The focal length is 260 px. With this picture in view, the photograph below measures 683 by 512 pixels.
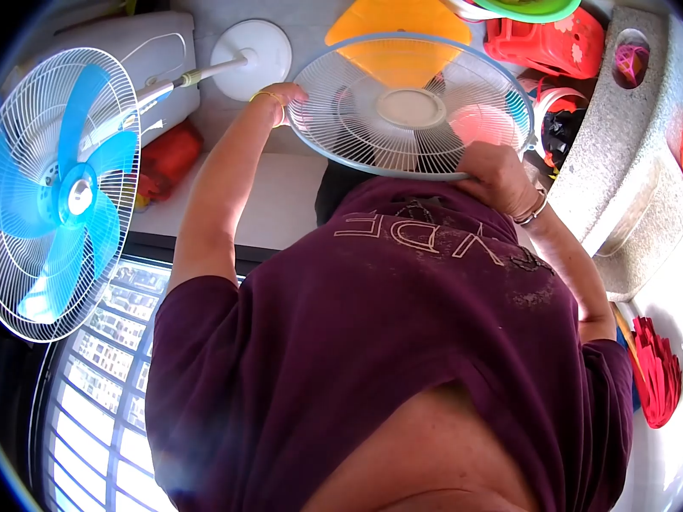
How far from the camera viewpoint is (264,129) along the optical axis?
0.341 meters

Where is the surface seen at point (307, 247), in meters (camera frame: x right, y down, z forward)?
(-0.025, -0.007, 0.195)

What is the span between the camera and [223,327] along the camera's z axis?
169 millimetres

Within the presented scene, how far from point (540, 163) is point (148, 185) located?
145.4 cm

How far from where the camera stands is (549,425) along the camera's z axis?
95 millimetres

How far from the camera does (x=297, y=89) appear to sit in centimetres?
37.5

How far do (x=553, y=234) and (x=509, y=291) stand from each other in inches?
7.86

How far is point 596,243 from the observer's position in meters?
0.383

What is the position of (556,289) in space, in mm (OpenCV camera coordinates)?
(158, 24, 146)

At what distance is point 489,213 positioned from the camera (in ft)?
0.918

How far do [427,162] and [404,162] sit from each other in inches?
1.44

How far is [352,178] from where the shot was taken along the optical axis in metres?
0.494

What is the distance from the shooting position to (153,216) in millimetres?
843

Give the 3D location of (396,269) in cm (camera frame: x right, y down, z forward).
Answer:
(3.5, 0.9, 16.4)

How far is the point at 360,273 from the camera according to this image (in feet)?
0.541

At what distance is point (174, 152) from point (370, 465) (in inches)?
47.83
